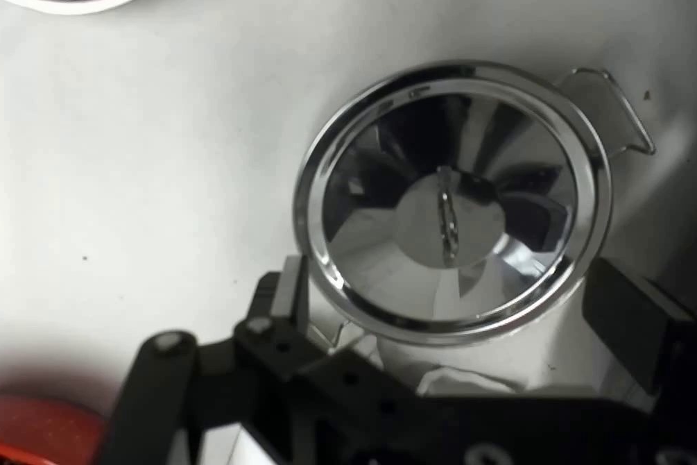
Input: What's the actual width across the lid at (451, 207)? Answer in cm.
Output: 10.3 centimetres.
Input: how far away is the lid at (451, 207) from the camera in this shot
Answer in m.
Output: 0.168 metres.
